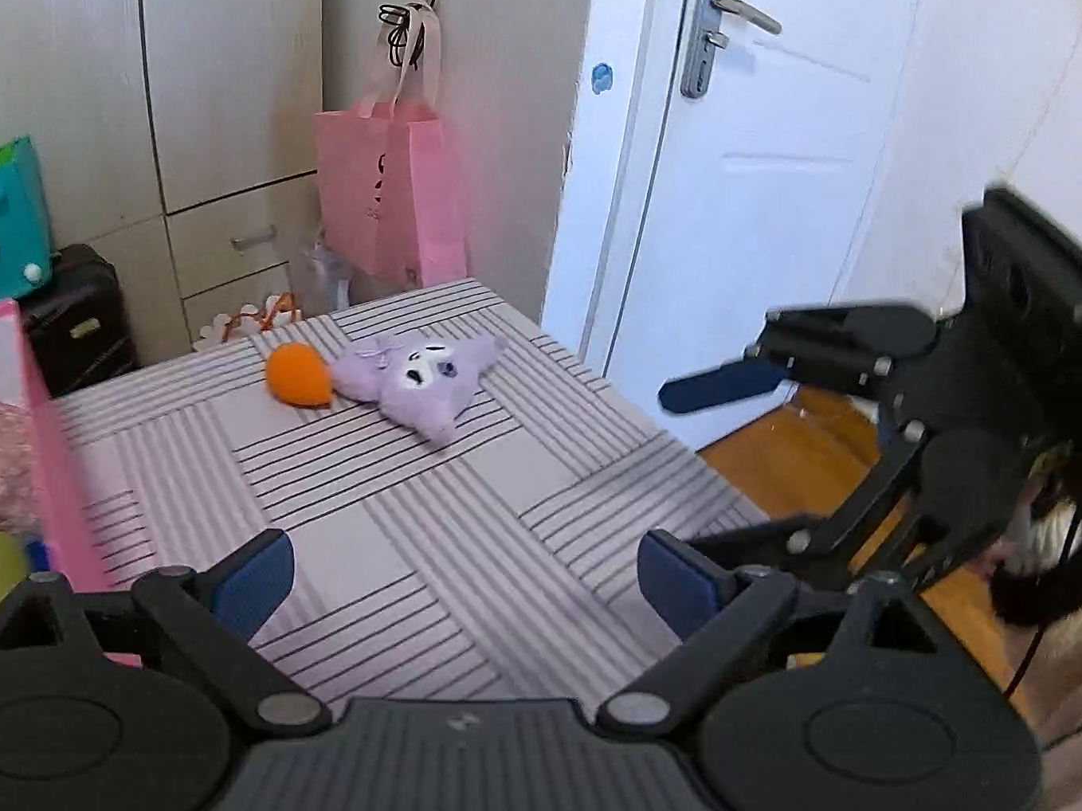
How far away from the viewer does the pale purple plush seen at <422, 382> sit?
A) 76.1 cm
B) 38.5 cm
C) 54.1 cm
B)

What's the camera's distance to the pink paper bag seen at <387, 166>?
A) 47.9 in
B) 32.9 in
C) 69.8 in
B)

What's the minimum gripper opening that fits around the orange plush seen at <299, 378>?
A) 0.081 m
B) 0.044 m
B)

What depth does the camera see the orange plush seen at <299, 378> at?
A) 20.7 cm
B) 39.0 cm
B)

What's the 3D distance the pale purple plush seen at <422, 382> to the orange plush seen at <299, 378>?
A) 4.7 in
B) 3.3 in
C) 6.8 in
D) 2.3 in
B)

